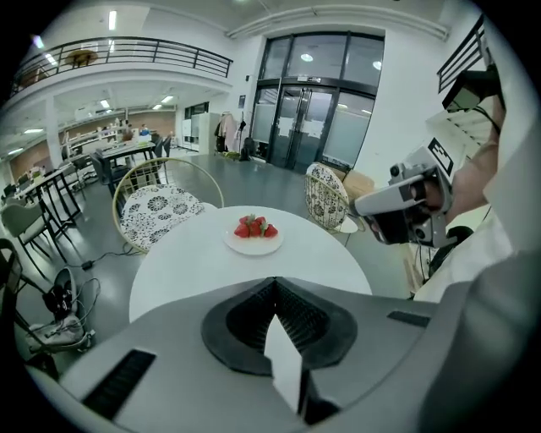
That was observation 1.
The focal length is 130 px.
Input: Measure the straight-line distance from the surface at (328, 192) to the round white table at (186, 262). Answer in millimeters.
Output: I'd say 659mm.
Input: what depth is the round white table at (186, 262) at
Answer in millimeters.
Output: Its depth is about 214mm.
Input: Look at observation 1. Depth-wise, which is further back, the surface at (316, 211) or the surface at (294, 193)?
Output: I think the surface at (294, 193).
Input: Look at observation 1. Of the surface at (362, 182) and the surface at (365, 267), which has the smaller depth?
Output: I'd say the surface at (365, 267).
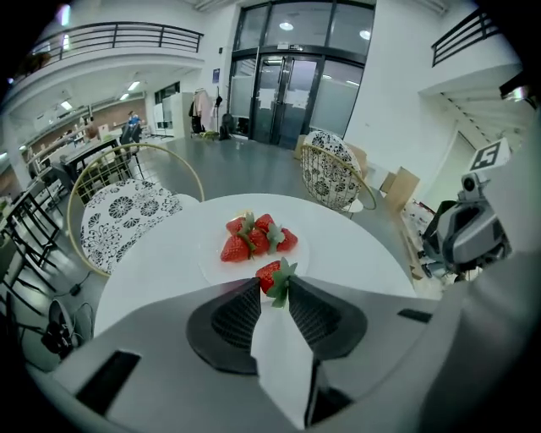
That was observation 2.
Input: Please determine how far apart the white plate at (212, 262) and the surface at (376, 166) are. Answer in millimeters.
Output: About 3403mm, straight-line.
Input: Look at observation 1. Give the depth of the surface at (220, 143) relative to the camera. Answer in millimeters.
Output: The camera is 3683mm from the surface at (220, 143).
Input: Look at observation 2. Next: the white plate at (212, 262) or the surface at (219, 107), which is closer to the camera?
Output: Looks like the white plate at (212, 262).
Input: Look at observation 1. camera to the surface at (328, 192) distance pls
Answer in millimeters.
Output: Approximately 634mm.
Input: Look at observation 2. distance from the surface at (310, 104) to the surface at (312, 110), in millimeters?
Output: That's roughly 139mm.
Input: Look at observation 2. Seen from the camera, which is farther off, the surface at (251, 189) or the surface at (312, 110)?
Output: That's the surface at (312, 110).
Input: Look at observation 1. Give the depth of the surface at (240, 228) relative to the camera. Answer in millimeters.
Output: It's roughly 286mm from the lens.
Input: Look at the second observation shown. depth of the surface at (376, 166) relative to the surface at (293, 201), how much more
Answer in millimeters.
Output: By about 2003mm.
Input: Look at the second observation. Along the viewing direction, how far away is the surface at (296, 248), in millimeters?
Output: Depth: 181mm.
